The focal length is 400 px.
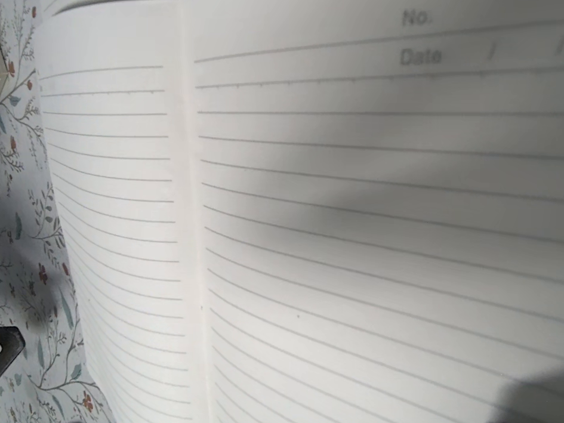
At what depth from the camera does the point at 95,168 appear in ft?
0.597

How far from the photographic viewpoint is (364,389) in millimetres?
127

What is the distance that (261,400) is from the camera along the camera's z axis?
0.520 feet

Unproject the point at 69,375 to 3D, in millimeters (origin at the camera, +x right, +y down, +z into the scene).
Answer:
(-165, 119, 314)

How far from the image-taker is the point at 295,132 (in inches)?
4.95

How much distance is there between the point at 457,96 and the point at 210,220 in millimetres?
99

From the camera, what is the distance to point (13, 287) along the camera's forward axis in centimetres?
37.1

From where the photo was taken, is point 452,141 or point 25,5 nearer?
point 452,141

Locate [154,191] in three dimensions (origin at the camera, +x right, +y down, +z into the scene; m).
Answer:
(-0.053, -0.008, 0.168)

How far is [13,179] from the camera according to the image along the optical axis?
1.053ft

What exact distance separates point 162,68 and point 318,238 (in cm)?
8.5

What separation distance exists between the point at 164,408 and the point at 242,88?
0.156 meters

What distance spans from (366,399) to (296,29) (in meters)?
0.108

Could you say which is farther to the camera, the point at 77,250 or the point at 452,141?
the point at 77,250

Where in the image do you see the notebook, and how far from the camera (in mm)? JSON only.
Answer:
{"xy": [385, 213], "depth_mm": 112}

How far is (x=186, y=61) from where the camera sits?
14.9 centimetres

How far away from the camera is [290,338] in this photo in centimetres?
14.2

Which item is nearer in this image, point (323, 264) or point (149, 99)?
point (323, 264)
